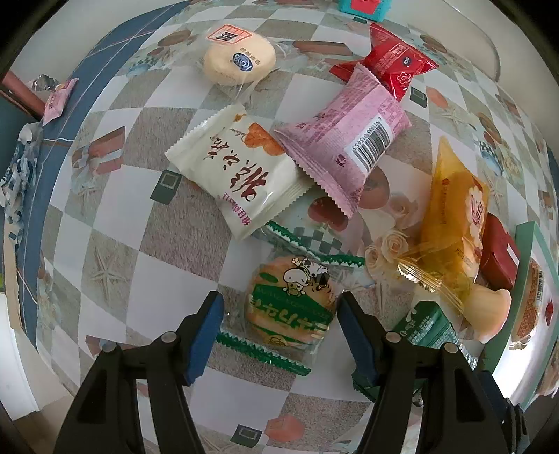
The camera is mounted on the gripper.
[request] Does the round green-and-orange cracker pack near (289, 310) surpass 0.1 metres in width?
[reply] No.
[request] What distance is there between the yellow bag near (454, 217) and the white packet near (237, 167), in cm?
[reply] 13.0 centimetres.
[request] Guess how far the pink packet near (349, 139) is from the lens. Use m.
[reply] 0.101 metres.
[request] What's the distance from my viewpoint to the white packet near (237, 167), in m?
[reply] 0.118 metres.
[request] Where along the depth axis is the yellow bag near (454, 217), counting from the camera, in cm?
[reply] 9.2 centimetres.
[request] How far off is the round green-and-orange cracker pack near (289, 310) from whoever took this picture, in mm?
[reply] 105 millimetres.
